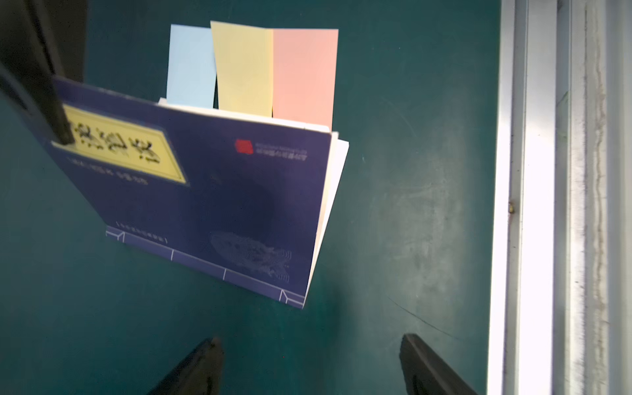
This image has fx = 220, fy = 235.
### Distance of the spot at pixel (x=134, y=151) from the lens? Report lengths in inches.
Roughly 4.6in.

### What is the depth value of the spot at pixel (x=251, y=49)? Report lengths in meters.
Approximately 0.170m.

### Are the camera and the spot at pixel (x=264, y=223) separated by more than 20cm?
No

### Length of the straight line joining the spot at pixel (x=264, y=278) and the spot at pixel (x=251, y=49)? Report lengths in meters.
I get 0.166m.

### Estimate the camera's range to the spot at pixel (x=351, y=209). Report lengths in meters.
It's roughly 0.175m from the lens.

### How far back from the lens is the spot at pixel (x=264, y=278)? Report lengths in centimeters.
Approximately 17.3cm.

